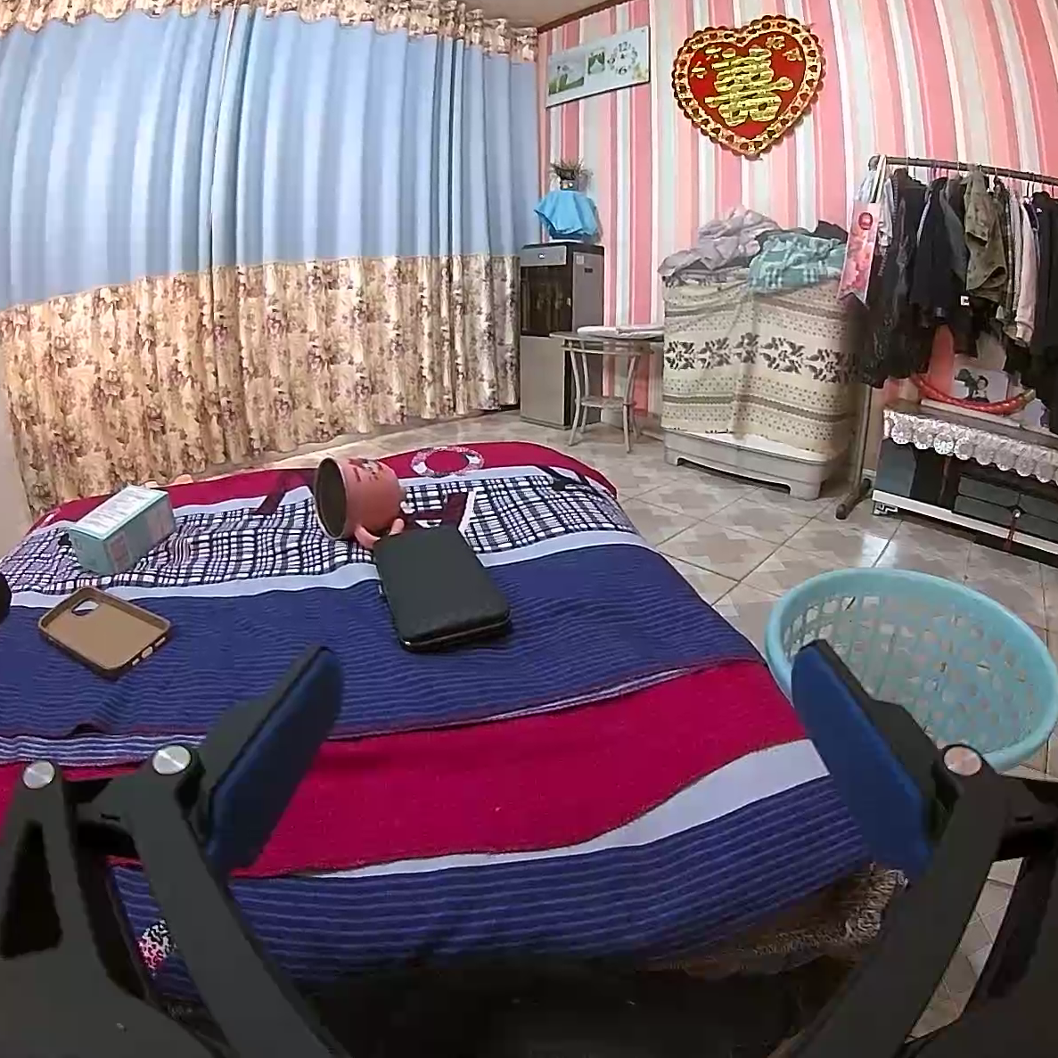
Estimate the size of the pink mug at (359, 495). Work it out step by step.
True span ≈ 8.1 cm
Edge pixels: (359, 458), (359, 545)
Apparent span = 545 − 458 = 87 px
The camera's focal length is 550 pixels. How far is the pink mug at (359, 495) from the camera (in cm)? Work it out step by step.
Depth = focal length × true span ÷ apparent span = 550 × 8.1 ÷ 87 = 51.2 cm
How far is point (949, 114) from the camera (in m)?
1.469
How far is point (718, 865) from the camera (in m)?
0.196
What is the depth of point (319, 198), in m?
2.206
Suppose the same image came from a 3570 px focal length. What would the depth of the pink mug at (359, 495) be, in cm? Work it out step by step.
Depth = focal length × true span ÷ apparent span = 3570 × 8.1 ÷ 87 = 332.4 cm
